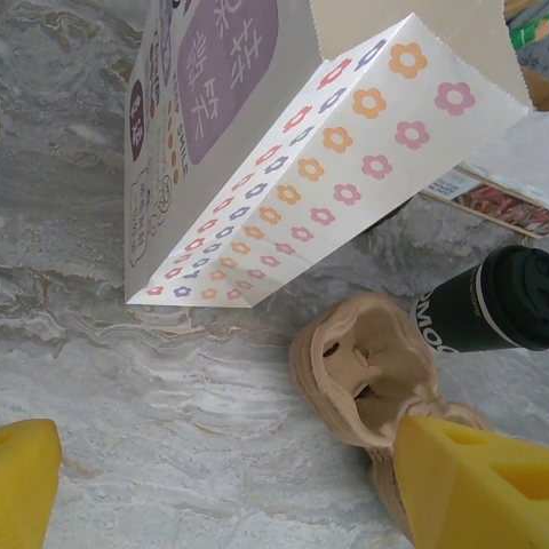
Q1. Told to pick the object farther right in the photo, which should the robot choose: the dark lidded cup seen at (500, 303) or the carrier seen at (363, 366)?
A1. The dark lidded cup

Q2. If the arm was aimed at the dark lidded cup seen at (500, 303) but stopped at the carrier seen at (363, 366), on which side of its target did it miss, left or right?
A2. Left

